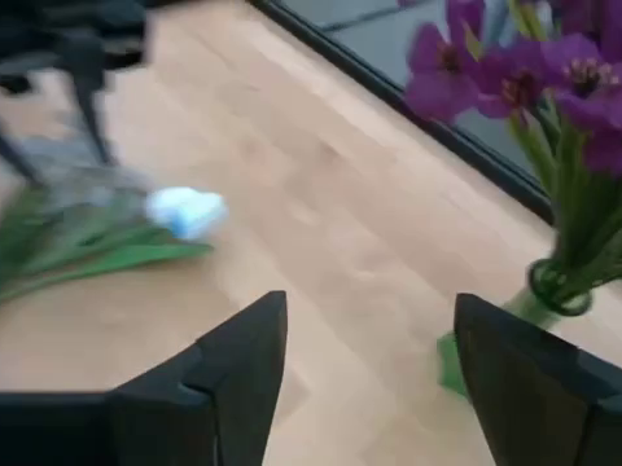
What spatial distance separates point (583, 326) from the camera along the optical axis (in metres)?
0.354

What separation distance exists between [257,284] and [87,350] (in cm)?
13.3

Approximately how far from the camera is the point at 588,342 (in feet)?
1.131

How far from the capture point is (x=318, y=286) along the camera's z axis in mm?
360

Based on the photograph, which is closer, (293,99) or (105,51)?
(105,51)

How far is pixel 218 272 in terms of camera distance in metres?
0.362

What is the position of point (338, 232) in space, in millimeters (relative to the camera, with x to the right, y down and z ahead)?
(27, -1, 397)

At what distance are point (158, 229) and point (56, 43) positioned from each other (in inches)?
5.88

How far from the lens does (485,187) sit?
0.450 meters

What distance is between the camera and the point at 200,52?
562mm

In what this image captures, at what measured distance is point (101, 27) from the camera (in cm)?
28.8

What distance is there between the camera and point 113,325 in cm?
32.7

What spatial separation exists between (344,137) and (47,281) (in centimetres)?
31.9

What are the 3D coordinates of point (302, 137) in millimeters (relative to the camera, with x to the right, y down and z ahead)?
(-9, -107, 475)

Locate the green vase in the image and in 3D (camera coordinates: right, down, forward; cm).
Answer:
(541, 291), at (12.5, 3.2, 21.9)

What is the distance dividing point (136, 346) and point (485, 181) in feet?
1.240

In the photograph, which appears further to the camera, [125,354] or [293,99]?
[293,99]
